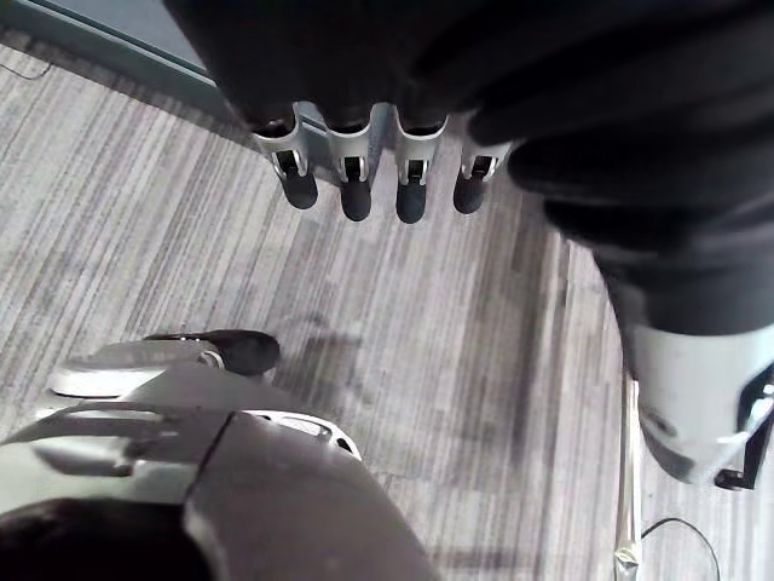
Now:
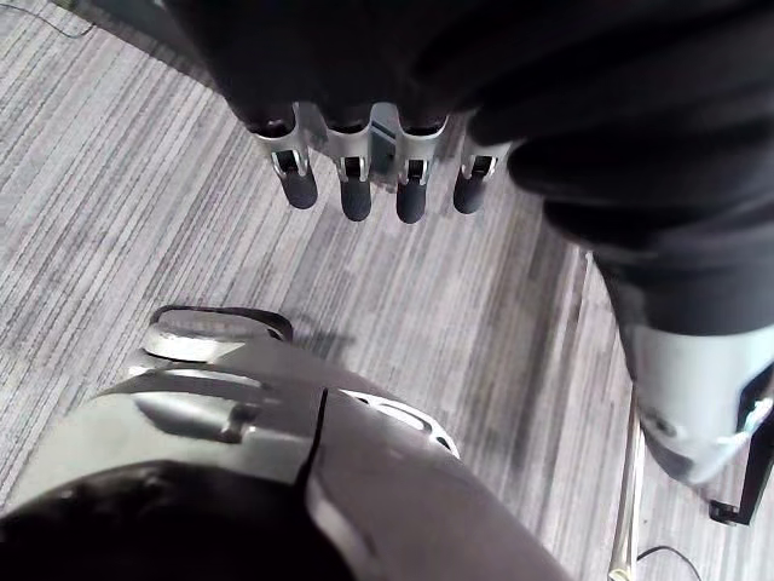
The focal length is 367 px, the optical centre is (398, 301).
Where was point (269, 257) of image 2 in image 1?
[248, 276]
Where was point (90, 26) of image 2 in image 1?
[47, 66]
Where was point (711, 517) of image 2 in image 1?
[716, 484]
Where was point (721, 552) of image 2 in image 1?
[729, 518]
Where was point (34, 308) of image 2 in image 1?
[20, 352]
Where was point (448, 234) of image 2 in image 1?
[427, 234]
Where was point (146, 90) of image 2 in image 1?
[110, 124]
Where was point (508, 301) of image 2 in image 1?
[494, 294]
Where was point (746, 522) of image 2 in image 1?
[751, 486]
